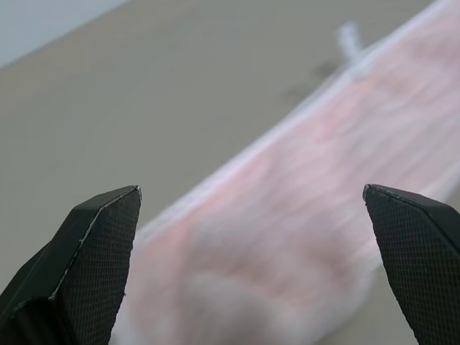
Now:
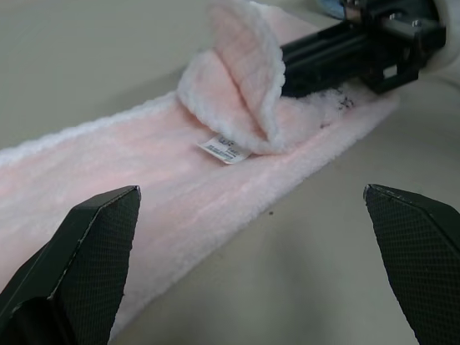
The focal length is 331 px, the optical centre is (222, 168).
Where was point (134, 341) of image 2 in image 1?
hidden
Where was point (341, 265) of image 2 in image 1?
out of view
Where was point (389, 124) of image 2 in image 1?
out of view
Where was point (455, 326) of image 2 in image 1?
on the gripper
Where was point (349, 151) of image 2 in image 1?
out of view
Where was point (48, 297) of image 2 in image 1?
on the gripper
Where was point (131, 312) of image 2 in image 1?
hidden
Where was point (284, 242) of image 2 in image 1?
out of view
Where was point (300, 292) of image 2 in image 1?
out of view
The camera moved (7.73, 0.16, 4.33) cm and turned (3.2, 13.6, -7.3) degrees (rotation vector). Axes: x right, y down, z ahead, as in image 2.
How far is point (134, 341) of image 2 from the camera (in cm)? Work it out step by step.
Match in image 1: hidden, so can't triangulate
Depth by eye ≈ 11.4 cm
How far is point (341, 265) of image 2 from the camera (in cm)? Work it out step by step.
Match in image 1: out of view, so can't triangulate
Depth by eye ≈ 13.9 cm
